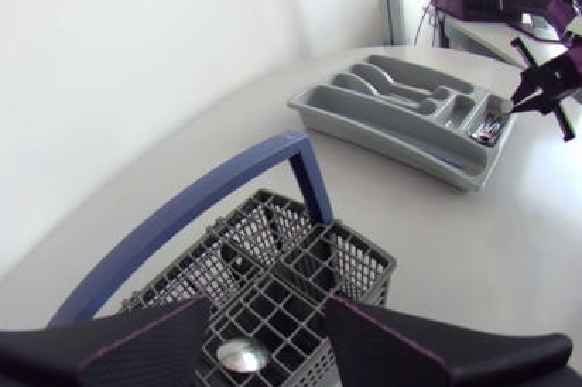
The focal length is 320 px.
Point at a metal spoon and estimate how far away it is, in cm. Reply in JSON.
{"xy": [242, 353], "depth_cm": 17.6}
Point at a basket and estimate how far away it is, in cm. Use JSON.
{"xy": [283, 267], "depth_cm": 23.5}
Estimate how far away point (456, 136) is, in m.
0.406
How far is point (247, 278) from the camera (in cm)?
23.5
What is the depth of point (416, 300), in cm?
30.9
